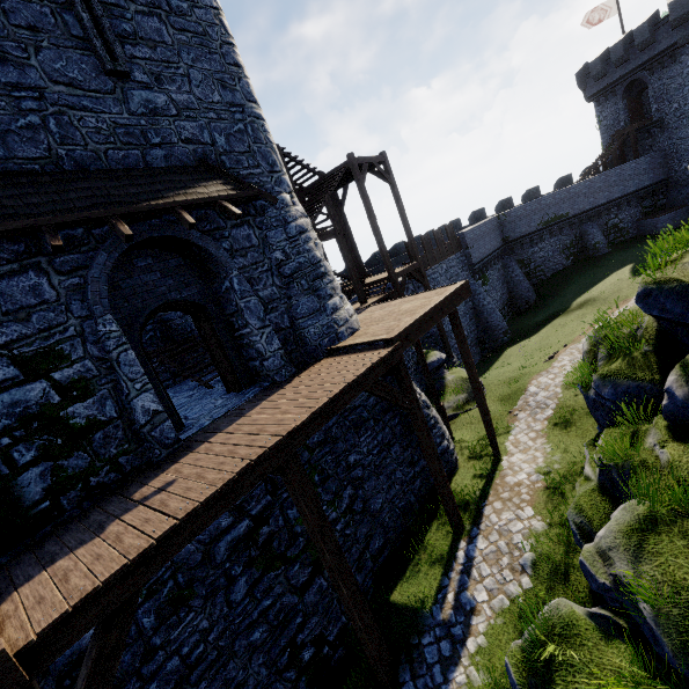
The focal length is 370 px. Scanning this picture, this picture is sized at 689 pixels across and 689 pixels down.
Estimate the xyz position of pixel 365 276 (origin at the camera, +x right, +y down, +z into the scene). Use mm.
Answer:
(1325, -4297, 23304)

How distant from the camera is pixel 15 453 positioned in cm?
595

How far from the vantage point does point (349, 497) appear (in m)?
10.0

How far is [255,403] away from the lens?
8.65 meters

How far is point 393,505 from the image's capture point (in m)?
10.9

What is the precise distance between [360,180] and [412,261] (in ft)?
21.0

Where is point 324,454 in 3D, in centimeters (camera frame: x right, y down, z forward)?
(-52, 295, 993)

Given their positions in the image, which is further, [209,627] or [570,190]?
[570,190]

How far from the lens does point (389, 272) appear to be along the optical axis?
1860 centimetres

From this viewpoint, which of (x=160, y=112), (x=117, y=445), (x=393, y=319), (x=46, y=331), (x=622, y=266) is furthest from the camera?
(x=622, y=266)

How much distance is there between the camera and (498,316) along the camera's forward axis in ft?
91.6

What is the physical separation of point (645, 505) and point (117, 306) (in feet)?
34.1

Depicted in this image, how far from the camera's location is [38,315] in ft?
21.0

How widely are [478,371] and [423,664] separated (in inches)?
777

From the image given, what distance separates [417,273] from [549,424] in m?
10.5

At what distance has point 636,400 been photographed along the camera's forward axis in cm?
795

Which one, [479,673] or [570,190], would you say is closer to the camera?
[479,673]

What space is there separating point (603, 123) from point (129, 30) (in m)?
46.5

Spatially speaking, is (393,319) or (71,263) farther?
(393,319)

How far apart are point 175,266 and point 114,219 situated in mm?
2345

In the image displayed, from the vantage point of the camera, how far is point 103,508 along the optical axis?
240 inches

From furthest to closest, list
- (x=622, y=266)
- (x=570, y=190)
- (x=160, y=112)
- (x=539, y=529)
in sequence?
(x=570, y=190), (x=622, y=266), (x=539, y=529), (x=160, y=112)

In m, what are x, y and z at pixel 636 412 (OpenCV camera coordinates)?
(5.92, 1.38, 7.45)
